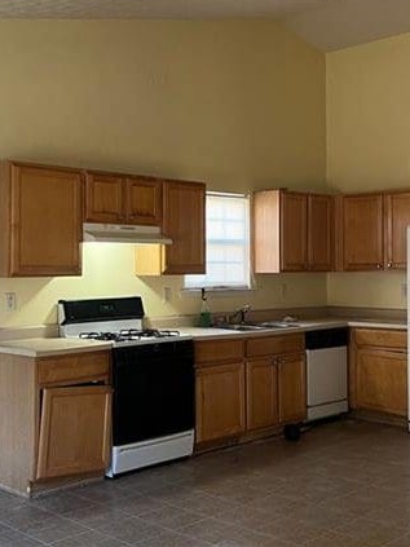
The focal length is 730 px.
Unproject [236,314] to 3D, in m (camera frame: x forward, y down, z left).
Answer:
(6.40, 0.36, -0.27)

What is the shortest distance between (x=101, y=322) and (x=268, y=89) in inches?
113

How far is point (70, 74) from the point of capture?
508 cm

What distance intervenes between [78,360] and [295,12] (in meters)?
3.41

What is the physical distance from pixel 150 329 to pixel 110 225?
100 centimetres

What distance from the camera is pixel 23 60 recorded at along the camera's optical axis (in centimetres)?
480

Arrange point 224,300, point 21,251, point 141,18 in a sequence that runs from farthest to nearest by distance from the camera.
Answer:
point 224,300, point 141,18, point 21,251

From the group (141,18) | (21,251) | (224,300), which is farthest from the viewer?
(224,300)

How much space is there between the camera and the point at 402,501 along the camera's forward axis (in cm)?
437

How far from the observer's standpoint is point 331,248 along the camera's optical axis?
7090mm

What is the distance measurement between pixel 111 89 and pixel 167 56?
0.68m

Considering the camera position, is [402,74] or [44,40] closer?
[44,40]

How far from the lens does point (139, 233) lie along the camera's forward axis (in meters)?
5.16

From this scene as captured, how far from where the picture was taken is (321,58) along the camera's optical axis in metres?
7.36

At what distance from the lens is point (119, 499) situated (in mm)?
4294

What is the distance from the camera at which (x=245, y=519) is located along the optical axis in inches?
158

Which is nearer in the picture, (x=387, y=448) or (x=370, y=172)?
(x=387, y=448)

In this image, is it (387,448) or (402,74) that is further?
(402,74)

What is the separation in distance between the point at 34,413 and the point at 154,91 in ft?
9.04

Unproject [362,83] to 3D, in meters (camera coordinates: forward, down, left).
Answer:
(7.15, -1.85, -1.53)

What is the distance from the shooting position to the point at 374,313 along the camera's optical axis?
279 inches

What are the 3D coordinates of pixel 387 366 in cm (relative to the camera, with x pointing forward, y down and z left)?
(644, 80, -156)

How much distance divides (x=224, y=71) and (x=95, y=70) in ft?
4.76
